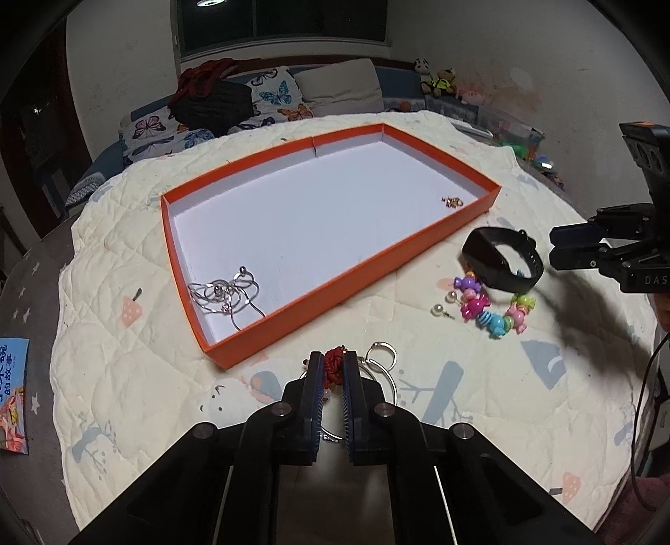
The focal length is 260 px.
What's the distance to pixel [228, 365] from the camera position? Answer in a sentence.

It's roughly 13.6cm from the lens.

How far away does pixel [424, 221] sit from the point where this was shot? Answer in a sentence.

I'd estimate 21.7cm.

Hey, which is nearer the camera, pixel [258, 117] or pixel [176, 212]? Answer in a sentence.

Pretty sure it's pixel [176, 212].

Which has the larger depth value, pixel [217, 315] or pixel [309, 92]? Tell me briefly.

Probably pixel [309, 92].

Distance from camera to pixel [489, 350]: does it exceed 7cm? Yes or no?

Yes

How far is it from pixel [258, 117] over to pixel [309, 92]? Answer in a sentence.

The distance is about 41.9cm.

